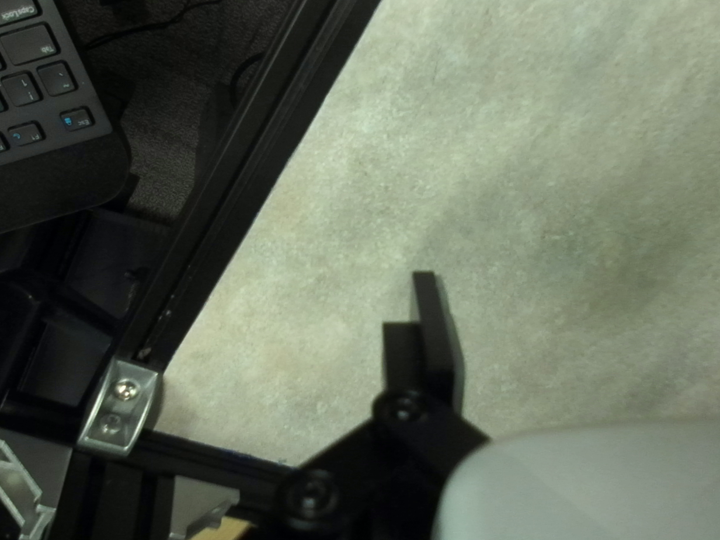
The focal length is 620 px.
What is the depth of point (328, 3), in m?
0.182
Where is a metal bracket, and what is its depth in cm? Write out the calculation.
Position in the image: (125, 395)
Edge pixels: (102, 452), (137, 364)
Apparent span = √((137 − 102)² + (452 − 364)²) = 95 px
Physical span ≈ 3.4 cm
Depth = focal length × physical span / apparent span = 620 × 3.4 / 95 = 22.2 cm
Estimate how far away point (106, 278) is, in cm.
101.6
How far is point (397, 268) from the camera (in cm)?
23.6
